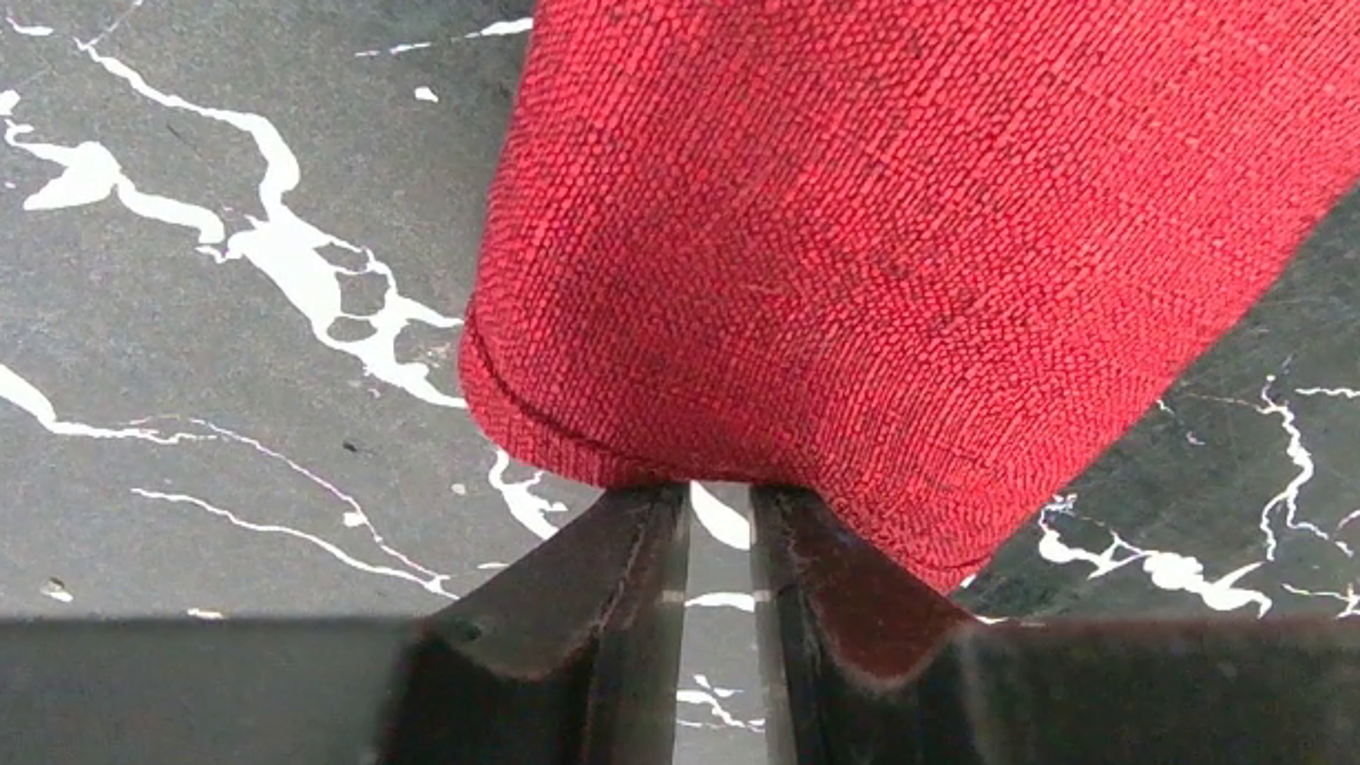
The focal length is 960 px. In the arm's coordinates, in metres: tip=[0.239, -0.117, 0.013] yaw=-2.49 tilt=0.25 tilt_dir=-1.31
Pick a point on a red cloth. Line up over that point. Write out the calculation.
Red cloth: at (985, 49)
Spot straight below the gripper: (714, 446)
Gap right in the image ≈ 0.022 m
Gap up in the image ≈ 0.072 m
Image right, in the arm's axes = (cos(yaw), sin(yaw)) = (cos(-2.49), sin(-2.49)) = (-0.795, -0.606)
Image up, in the arm's axes = (-sin(yaw), cos(yaw)) = (0.606, -0.795)
Move = gap right × image right + gap up × image up = 0.022 × (-0.795, -0.606) + 0.072 × (0.606, -0.795) = (0.026, -0.071) m
New position = tip + move = (0.239, -0.117) + (0.026, -0.071) = (0.265, -0.188) m
Distance to move = √(0.026² + (-0.071)²) = 0.076 m
Lined up before the move (within 0.02 m)? 0.076 ≥ 0.02, so no
